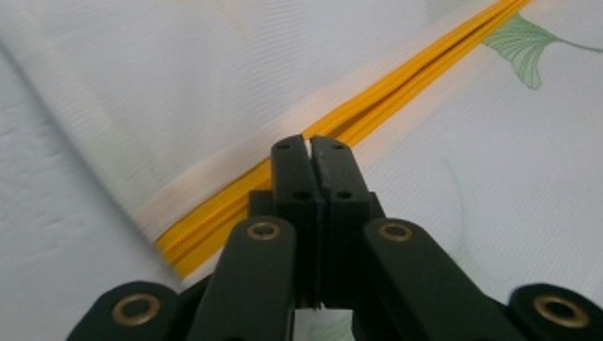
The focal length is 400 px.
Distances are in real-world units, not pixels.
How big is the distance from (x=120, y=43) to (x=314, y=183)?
0.084 m

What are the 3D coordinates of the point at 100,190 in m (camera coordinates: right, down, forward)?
(-0.058, 0.006, 0.111)

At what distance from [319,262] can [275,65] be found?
8.8cm

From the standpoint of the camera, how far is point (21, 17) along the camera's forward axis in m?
0.117

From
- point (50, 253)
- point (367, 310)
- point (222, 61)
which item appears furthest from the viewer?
point (222, 61)

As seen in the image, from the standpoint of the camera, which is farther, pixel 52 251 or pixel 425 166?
pixel 425 166

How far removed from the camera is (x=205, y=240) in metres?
0.105

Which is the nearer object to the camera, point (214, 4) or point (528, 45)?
point (214, 4)

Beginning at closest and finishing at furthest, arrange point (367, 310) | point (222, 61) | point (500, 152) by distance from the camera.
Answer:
point (367, 310) → point (222, 61) → point (500, 152)

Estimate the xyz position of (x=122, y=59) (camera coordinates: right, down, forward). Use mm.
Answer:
(-57, -35, 125)

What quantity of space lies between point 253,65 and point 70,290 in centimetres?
9.3

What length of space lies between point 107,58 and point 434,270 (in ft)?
0.371

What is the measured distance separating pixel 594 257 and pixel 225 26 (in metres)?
0.172

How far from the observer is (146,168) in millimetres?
109

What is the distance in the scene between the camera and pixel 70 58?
0.119 metres

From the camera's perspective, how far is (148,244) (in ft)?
0.330

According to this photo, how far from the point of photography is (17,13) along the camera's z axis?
0.117m

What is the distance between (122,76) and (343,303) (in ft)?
0.313

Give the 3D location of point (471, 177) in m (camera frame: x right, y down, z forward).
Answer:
(0.067, 0.003, 0.161)

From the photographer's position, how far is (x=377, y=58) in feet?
0.552

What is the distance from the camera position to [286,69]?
15.1 centimetres

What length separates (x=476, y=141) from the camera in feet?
0.556

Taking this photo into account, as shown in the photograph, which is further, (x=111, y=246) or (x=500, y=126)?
(x=500, y=126)
